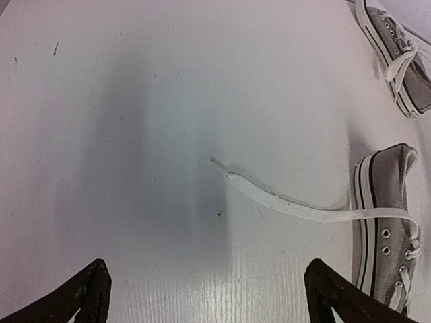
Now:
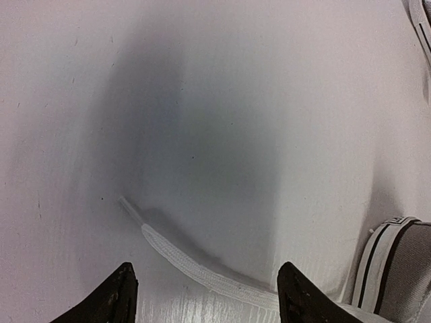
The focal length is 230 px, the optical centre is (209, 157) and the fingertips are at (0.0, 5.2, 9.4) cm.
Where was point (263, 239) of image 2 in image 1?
[294, 175]
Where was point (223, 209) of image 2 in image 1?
[269, 160]
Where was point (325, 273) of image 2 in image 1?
[336, 194]
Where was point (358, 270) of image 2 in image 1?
[355, 188]
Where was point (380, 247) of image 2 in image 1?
[363, 170]
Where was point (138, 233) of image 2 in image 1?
[225, 181]
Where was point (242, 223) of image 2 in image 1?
[280, 167]
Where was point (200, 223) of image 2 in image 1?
[258, 169]
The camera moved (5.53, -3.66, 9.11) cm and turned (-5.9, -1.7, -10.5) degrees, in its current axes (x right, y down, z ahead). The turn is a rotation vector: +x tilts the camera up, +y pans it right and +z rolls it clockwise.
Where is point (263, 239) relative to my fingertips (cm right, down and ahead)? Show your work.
Same point in image 1: (294, 175)
Lens distortion: small
Without the rotation = (294, 175) rotated by (5.9, 1.7, 10.5) degrees = (299, 167)
Parallax in y = 167 − 239 = -72 px
Pixels from centre = 167 − 157 = 10 px
Depth = (focal length × move down − pixels from centre × move ahead) ÷ parallax = (230 × (-3.66) − 10 × 9.11) ÷ (-72) = (-841.8 − 91.1) ÷ (-72) = -932.9 ÷ (-72) = 13.0 cm
Right of the camera ≈ 3.3 cm
Down from the camera ≈ 5.0 cm
From the fingertips = (right, down, depth) − fingertips = (3.3, 5.0, 13.0) − (0.0, 5.2, 9.4) = (3.3, -0.2, 3.6) cm
Between the fingers? no
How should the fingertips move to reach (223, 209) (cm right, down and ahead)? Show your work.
Same point in image 1: (269, 160)
Lens distortion: small
Without the rotation = (269, 160) rotated by (5.9, 1.7, 10.5) degrees = (277, 148)
Parallax in y = 148 − 209 = -61 px
Pixels from centre = 148 − 157 = -9 px
Depth = (focal length × move down − pixels from centre × move ahead) ÷ parallax = (230 × (-3.66) − (-9) × 9.11) ÷ (-61) = (-841.8 − (-81.99)) ÷ (-61) = -759.81 ÷ (-61) = 12.5 cm
Right of the camera = (x − centre x) × depth ÷ focal length = (223 − 209) × 12.5 ÷ 230 = 0.8 cm
Down from the camera = (y − centre y) × depth ÷ focal length = (209 − 157) × 12.5 ÷ 230 = 2.8 cm
From the fingertips = (right, down, depth) − fingertips = (0.8, 2.8, 12.5) − (0.0, 5.2, 9.4) = (0.8, -2.4, 3.1) cm
Between the fingers? no
